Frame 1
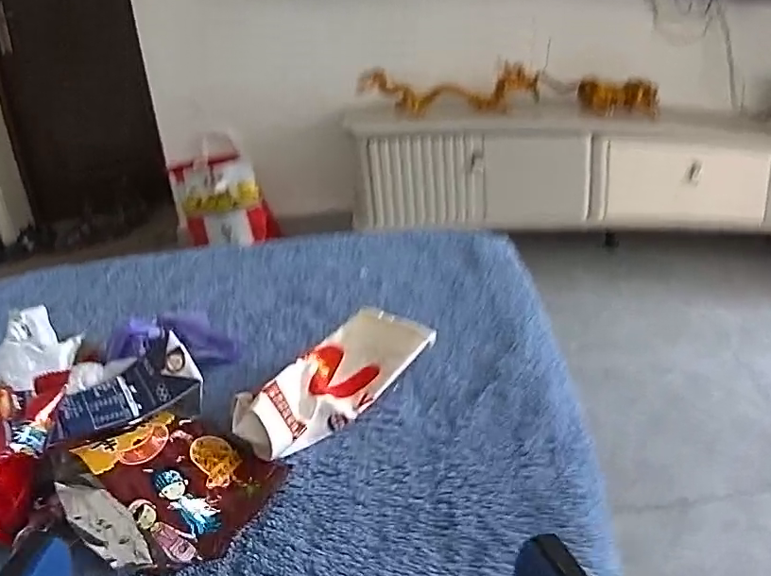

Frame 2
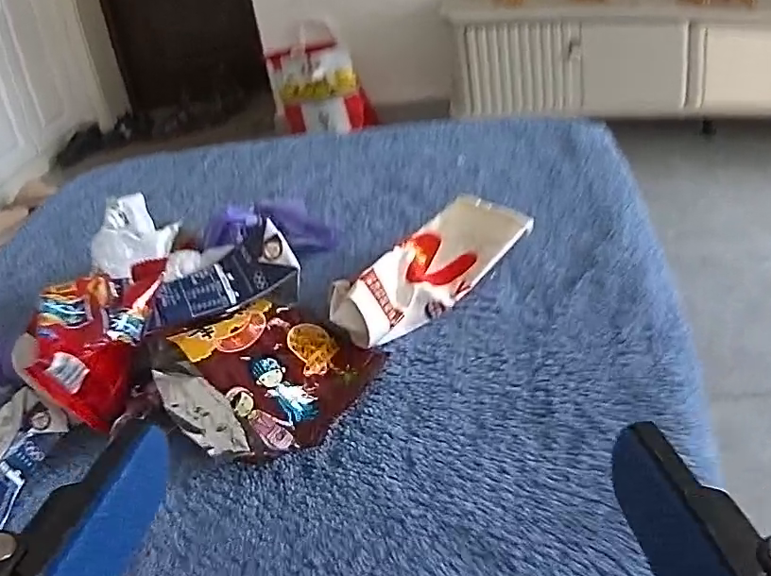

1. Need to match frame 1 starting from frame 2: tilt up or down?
up
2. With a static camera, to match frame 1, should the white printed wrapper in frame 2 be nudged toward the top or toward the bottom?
toward the bottom
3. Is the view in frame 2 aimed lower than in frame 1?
yes
